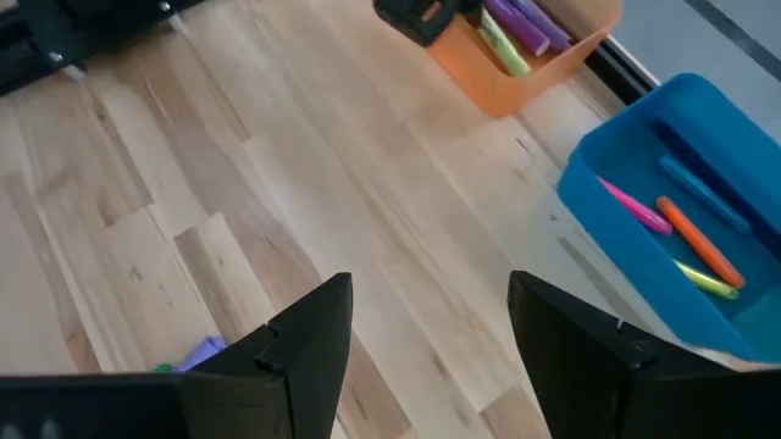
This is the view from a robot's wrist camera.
Input: right or left: where does the purple marker at (516, 23) have to go to get to the pale yellow-green marker at (730, 292)?
Output: Right
Input: Judging by the image, which way, down or up, should the purple marker at (516, 23) go to reach the pale yellow-green marker at (730, 292)?
Output: Down
Input: Is a 300 mm forward movement of the gripper going to overshoot the pale yellow-green marker at (730, 292) with the fingertips? (yes/no)
Output: Yes
